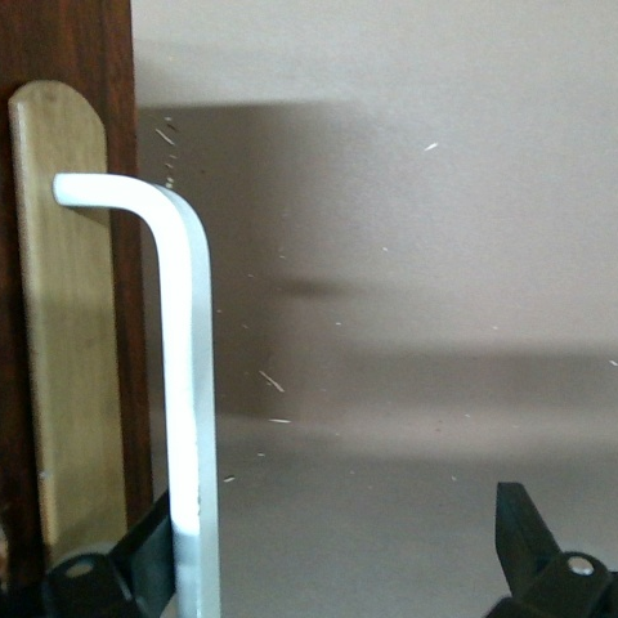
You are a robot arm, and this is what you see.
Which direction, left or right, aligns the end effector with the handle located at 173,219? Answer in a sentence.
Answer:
The handle located at 173,219 lies to the gripper's left.
